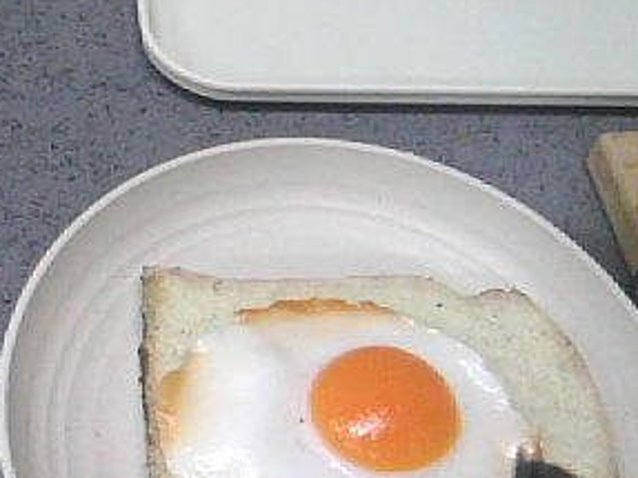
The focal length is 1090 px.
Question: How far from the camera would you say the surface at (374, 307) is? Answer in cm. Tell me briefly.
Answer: Depth: 33.3 cm.

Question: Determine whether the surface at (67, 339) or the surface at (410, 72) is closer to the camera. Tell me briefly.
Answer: The surface at (67, 339), it seems.

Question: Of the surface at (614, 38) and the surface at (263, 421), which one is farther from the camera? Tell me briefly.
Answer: The farther one is the surface at (614, 38).

